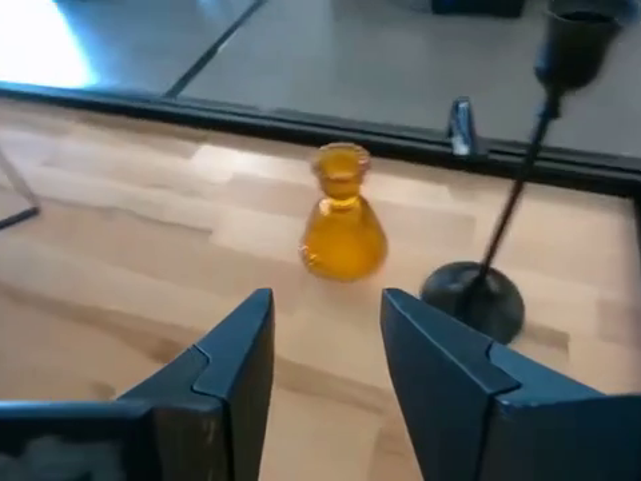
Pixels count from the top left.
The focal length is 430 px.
Q: How far from the camera would you say the amber holder at [343, 230] is?
A: 0.315 meters
Q: Is it pixel [395, 311] or pixel [136, 35] that's farther from the camera?
A: Pixel [136, 35]
Q: Kindly provide the distance between pixel [83, 43] and pixel [144, 346].
A: 2.987 meters
Q: Answer this for the image: pixel [449, 374] closer to the camera than pixel [277, 78]? Write 1 for yes and 0 for no.
A: 1
Q: What is the true 3D distance from pixel [464, 346] to the amber holder at [343, 230]?
A: 0.241 meters
